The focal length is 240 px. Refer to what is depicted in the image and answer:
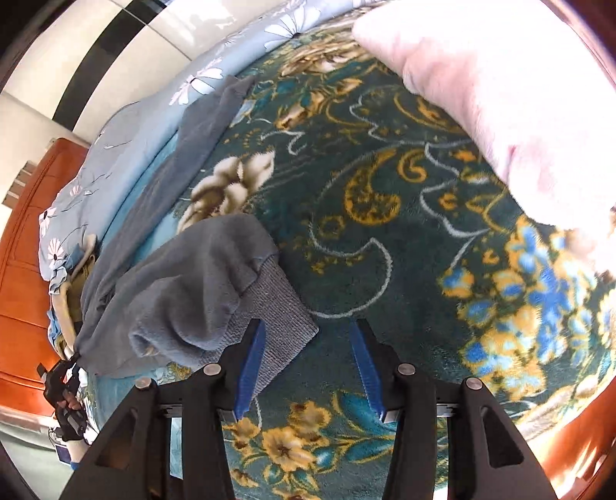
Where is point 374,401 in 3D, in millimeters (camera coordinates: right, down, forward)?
(23, 47, 69)

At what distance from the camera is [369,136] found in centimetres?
16.2

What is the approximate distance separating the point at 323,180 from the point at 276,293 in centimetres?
9.2

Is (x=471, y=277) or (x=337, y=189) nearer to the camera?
(x=471, y=277)

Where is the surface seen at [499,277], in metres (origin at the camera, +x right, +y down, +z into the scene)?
(0.107, 0.007, 0.099)

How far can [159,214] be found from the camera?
1.009ft

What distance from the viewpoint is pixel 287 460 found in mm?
130

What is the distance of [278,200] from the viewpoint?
0.192 m

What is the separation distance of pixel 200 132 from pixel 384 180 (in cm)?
28.9

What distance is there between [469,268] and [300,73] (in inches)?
12.87

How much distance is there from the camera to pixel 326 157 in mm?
179

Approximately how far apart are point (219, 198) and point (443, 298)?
232 millimetres

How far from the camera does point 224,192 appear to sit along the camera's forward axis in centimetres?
24.0

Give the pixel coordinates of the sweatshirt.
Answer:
(192, 277)

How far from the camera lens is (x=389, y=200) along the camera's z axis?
0.143 meters

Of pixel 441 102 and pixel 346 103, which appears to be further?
pixel 346 103

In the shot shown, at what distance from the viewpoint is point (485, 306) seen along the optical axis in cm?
10.0

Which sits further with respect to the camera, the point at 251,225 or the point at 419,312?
the point at 251,225
